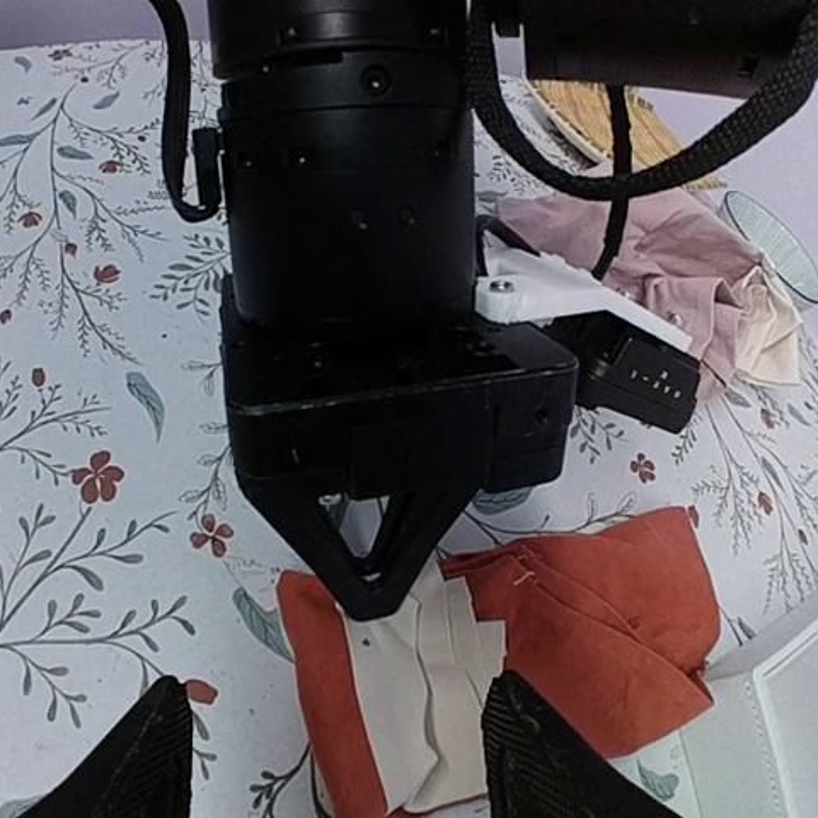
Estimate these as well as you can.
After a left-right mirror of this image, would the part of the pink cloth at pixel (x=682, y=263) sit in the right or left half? Left.
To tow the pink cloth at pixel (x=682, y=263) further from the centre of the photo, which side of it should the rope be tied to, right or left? Right.
